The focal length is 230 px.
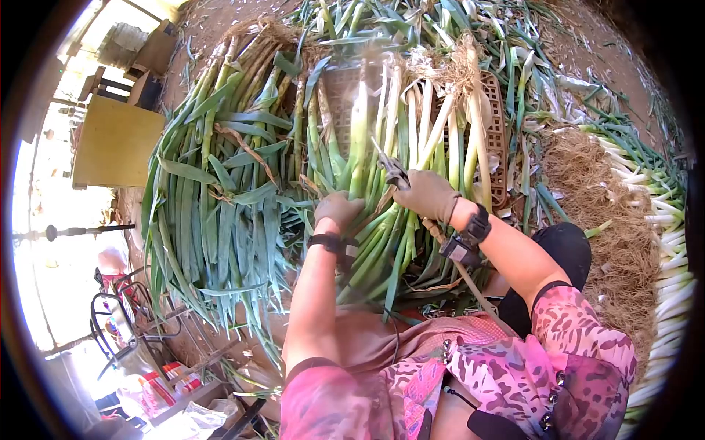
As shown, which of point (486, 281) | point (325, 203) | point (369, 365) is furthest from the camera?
point (486, 281)

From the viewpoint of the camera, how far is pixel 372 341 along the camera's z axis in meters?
0.409

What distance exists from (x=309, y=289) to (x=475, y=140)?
0.436 meters

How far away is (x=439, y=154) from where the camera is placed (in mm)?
476

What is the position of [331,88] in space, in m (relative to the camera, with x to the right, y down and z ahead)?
(-0.078, -0.397, 0.583)

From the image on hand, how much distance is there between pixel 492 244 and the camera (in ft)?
0.974

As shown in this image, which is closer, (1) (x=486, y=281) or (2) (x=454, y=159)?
(2) (x=454, y=159)

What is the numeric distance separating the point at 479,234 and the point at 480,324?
9.91 inches

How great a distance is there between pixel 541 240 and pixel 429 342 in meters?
0.326

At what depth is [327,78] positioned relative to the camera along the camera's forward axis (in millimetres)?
584

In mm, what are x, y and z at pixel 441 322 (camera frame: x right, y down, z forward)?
(196, 236, 465)

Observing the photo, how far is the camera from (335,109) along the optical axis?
58.7 centimetres

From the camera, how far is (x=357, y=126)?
516 mm

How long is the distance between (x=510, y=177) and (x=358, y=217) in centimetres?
60.9

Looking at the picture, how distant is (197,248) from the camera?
1.603ft

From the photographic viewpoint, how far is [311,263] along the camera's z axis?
1.221ft

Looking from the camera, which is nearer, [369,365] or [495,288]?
[369,365]

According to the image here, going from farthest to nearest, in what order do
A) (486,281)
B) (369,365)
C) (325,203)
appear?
(486,281)
(325,203)
(369,365)

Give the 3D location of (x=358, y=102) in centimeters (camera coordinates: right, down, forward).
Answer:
(0.4, -30.8, 52.3)

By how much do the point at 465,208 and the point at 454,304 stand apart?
0.560 meters

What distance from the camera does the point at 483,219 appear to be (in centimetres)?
30.0

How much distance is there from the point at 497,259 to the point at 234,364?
4.919 ft
